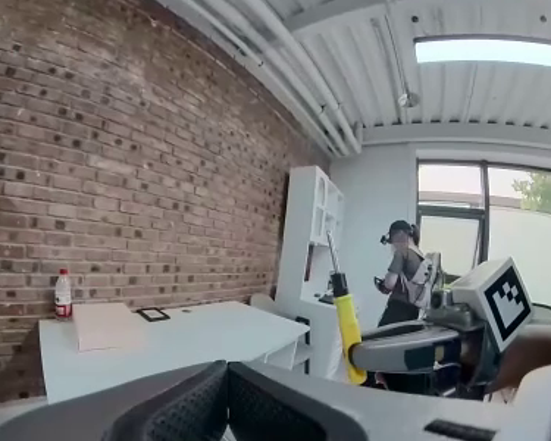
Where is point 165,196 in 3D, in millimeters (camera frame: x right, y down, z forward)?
(-577, -144, 1086)

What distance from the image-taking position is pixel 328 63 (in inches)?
81.51

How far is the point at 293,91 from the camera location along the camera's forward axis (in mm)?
2074

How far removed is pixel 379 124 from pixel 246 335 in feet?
10.896

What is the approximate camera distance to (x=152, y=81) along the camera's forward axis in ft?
3.265

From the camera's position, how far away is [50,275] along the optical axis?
22.85 inches

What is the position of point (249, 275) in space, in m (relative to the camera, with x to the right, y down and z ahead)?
(-0.204, 0.440, 1.731)

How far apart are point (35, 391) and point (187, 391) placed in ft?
4.002

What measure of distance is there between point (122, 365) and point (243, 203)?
4.359ft

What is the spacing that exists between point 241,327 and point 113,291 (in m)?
0.672

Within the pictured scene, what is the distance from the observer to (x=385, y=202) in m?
3.027

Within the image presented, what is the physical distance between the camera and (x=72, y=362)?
0.386 m

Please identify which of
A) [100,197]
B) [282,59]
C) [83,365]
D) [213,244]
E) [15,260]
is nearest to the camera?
[83,365]

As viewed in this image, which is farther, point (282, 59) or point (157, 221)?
point (282, 59)

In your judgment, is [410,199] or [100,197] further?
[410,199]

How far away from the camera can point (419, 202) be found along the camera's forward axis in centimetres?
298.2

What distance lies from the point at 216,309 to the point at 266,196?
3.470 ft

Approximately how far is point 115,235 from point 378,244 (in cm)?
300.8

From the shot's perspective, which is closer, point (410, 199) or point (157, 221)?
point (157, 221)

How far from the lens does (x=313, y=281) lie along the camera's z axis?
2.405 metres

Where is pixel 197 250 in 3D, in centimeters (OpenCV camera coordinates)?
(-46.9, 17.8, 127.8)

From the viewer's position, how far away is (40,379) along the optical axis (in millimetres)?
450

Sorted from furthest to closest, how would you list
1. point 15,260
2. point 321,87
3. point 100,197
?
1. point 321,87
2. point 100,197
3. point 15,260
